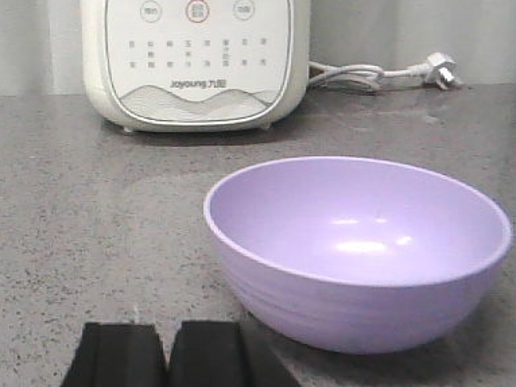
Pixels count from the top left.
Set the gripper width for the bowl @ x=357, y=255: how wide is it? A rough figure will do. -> 5 inches, roughly.
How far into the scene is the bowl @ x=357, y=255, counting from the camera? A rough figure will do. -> Maybe 14 inches.
